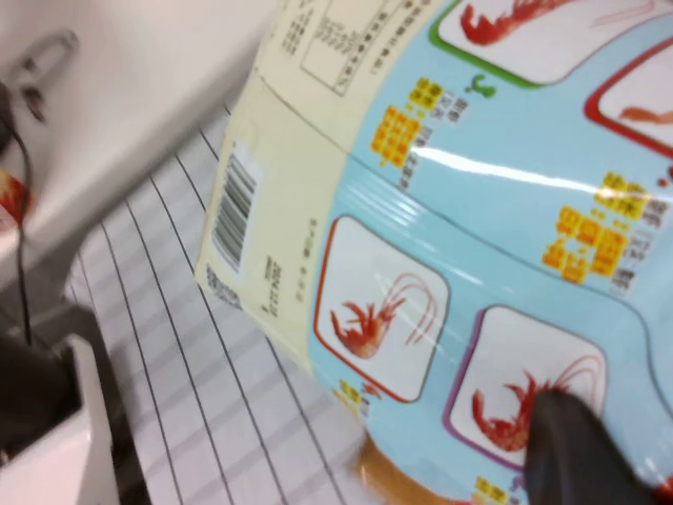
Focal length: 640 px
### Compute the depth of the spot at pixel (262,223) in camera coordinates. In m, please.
It's roughly 0.175 metres from the lens.

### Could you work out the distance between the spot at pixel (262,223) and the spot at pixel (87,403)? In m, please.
Just about 0.428 metres.

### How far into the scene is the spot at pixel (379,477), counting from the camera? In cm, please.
It's about 42.6 centimetres away.

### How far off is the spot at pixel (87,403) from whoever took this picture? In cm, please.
About 53.9 centimetres from the camera.

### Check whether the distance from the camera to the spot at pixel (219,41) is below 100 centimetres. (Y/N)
Y

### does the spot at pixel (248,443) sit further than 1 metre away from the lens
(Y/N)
N

